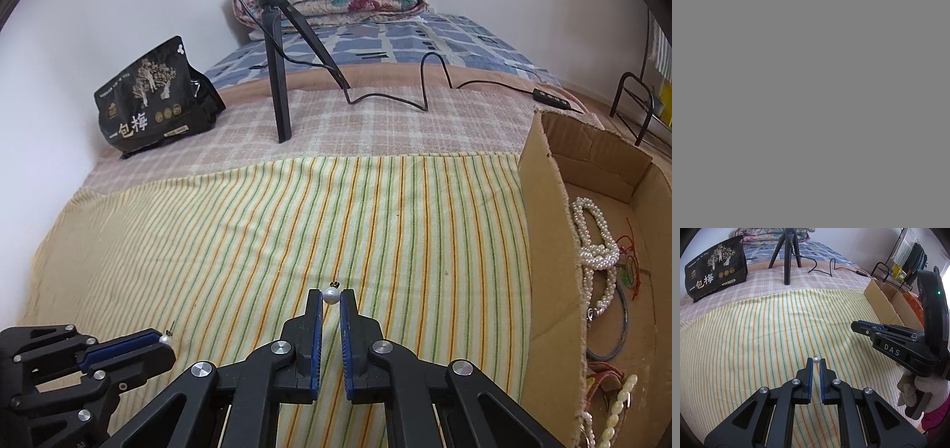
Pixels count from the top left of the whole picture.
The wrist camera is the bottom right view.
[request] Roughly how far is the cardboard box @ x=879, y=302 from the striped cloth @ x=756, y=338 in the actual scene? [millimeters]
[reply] around 295 mm
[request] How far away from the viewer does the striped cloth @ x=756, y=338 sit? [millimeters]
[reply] around 147 mm
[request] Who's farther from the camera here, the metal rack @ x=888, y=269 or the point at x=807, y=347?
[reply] the metal rack @ x=888, y=269
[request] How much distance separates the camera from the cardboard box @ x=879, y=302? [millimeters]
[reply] around 234 mm
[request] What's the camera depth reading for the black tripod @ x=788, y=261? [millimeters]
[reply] around 222 mm
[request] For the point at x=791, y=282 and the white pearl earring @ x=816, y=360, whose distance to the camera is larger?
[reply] the point at x=791, y=282
